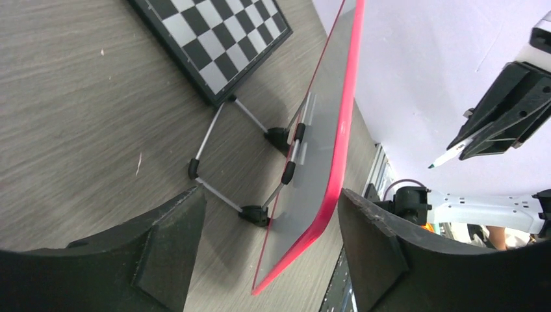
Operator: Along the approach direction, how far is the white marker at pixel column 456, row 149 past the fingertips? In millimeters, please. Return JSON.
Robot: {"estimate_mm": 146}
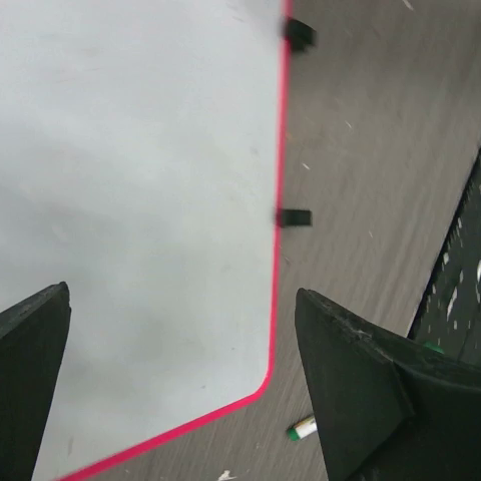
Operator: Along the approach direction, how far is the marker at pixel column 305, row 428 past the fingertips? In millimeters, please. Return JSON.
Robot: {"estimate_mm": 28}
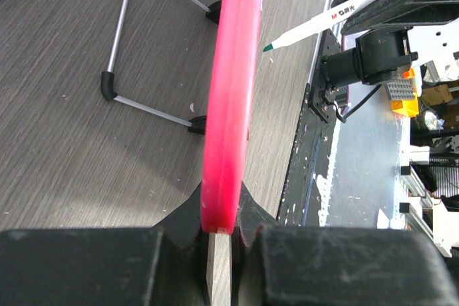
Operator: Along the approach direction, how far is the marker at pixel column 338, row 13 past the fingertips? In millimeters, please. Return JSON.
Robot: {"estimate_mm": 96}
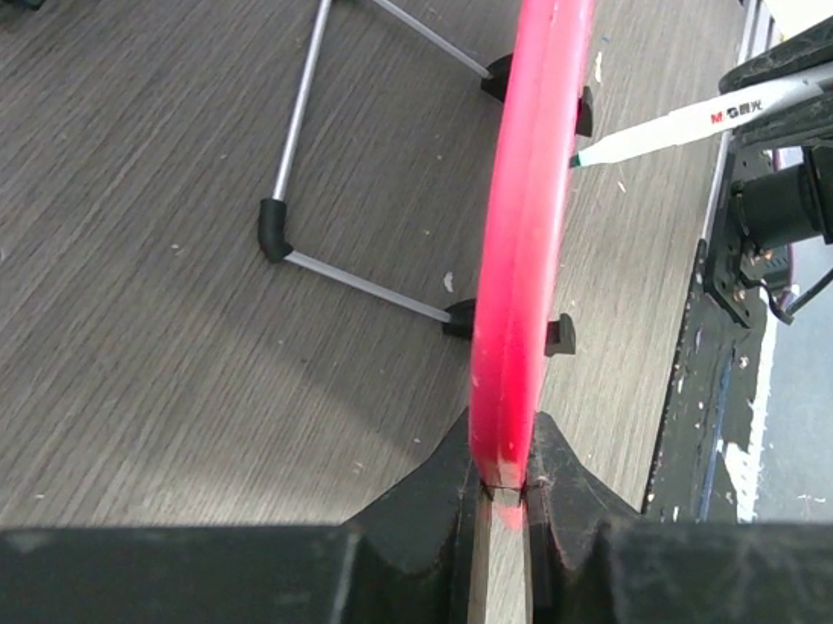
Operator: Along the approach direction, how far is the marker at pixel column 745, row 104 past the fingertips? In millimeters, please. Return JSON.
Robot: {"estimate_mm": 92}
